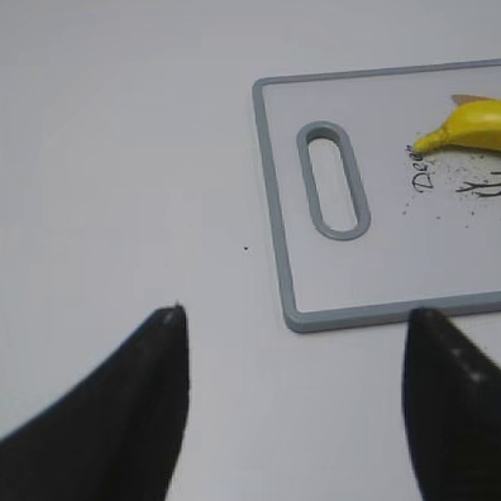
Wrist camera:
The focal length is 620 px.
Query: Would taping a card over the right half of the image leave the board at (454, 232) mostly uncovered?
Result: no
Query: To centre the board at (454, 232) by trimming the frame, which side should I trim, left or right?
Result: left
